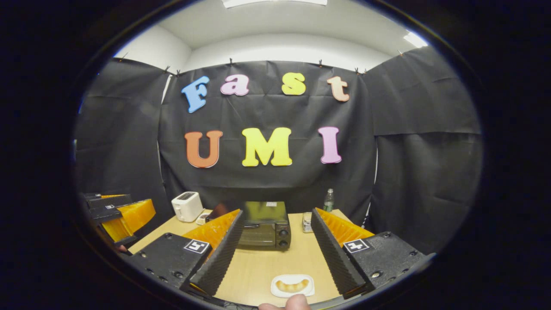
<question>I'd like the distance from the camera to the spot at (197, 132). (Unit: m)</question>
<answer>0.89 meters.</answer>
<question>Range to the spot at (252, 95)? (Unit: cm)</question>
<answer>94 centimeters.</answer>
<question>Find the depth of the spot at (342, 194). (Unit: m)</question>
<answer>1.00 meters.</answer>
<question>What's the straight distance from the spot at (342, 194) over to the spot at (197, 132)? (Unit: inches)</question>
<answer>50 inches.</answer>
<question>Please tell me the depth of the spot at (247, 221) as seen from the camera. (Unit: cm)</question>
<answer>47 centimeters.</answer>
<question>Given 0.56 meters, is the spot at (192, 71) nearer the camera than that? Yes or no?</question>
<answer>No.</answer>
